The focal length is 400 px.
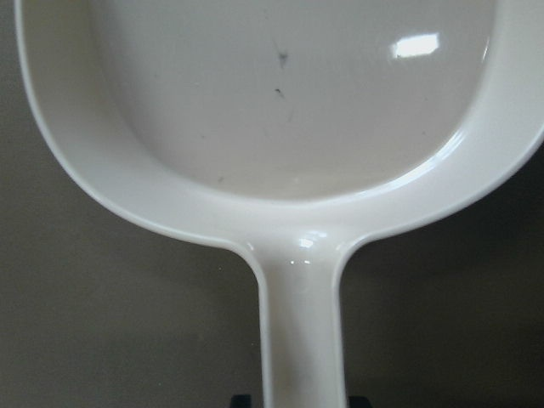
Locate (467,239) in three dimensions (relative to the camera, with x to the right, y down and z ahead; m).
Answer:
(0.106, 0.018, 0.216)

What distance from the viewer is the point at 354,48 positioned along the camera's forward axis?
0.618ft

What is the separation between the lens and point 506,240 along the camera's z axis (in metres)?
0.215

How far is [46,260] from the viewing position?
9.05 inches

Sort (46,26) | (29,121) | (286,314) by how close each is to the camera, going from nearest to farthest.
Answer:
(286,314) < (46,26) < (29,121)

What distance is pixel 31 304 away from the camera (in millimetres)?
234

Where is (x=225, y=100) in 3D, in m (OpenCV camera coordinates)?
(-0.023, -0.052, 0.194)

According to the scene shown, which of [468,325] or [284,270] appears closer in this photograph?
[284,270]

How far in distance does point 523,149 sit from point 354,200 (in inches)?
2.94

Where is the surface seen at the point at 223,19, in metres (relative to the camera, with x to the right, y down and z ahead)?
(-0.023, -0.089, 0.190)

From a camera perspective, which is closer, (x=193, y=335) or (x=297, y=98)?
(x=297, y=98)

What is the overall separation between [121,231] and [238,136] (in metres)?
0.090

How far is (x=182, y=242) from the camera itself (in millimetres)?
225

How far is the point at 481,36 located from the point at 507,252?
4.49 inches

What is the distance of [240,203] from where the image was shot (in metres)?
0.192

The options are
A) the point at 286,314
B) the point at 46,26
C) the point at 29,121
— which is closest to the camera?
the point at 286,314

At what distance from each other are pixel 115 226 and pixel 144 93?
78mm

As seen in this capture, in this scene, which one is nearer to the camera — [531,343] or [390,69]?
[390,69]

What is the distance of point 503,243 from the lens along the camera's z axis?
216 millimetres

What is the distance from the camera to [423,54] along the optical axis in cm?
18.8

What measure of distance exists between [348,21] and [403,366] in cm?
18.8

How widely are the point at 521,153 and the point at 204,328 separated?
18.4 centimetres

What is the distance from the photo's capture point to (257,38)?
0.622 feet
